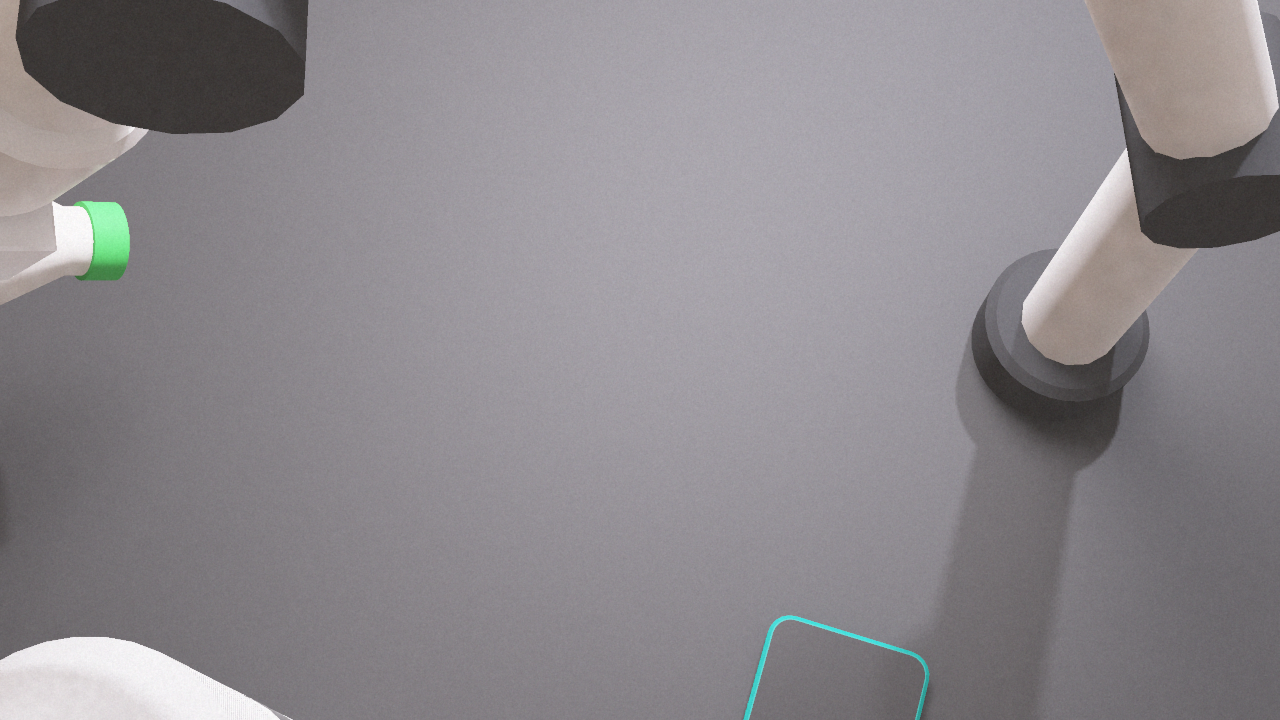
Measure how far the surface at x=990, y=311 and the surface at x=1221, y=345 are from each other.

11.6 cm

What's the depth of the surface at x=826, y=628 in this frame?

60.6 cm

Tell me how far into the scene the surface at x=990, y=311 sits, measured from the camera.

62.7 cm

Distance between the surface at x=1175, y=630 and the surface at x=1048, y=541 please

6.2 cm

